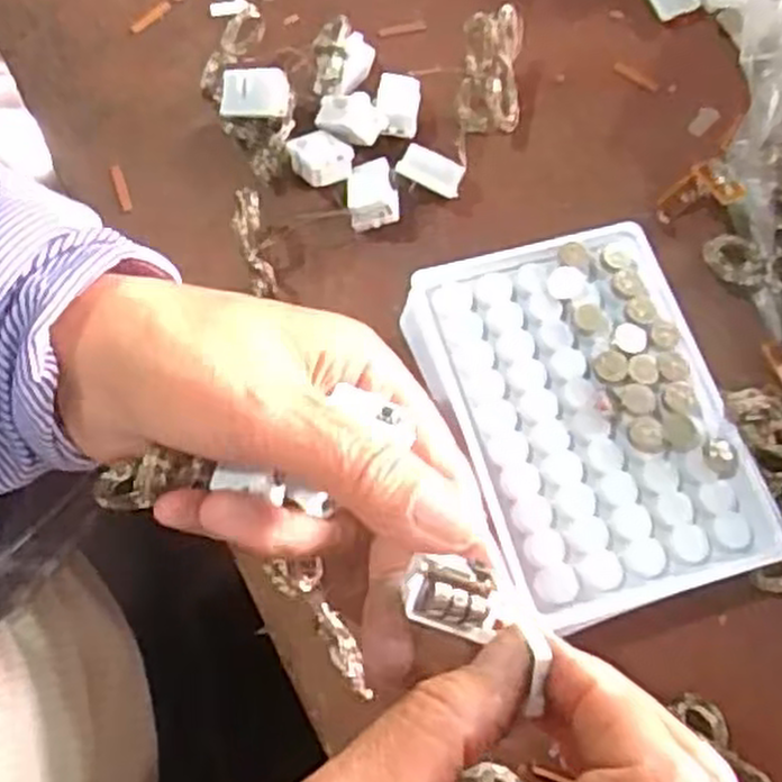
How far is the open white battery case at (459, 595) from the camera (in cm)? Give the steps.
Endpoints: (402, 601), (501, 601)
Physical size ≈ 2.7 cm
Size in the image = 501 - 402 = 99 px
Focal length ≈ 860 px
Depth = focal length × physical size / size in the image = 860 × 2.7 / 99 = 23.5 cm
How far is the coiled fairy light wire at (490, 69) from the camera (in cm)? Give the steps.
Endpoints: (505, 3), (500, 134)
Physical size ≈ 5.6 cm
Size in the image = √((505 - 500)² + (134 - 3)²) = 131 px
Depth = focal length × physical size / size in the image = 860 × 5.6 / 131 = 36.8 cm
